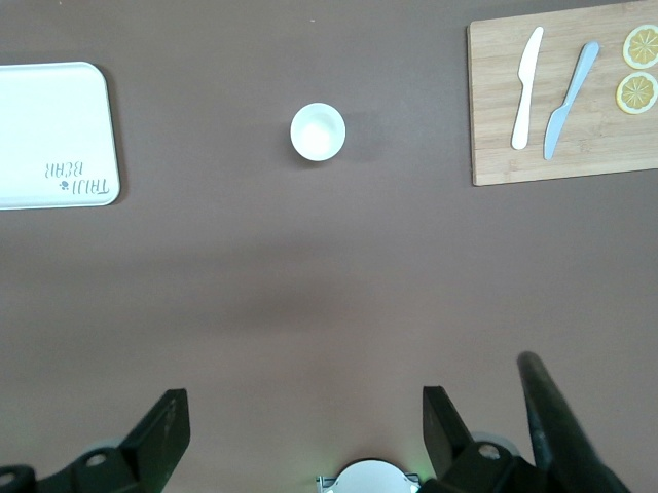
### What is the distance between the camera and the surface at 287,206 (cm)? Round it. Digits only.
65

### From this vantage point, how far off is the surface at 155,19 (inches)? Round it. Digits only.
24

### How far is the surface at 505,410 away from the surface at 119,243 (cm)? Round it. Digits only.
73

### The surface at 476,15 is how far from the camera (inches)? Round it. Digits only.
23

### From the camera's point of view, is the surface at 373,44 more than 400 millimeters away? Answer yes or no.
yes

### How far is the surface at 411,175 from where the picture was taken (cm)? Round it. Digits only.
63

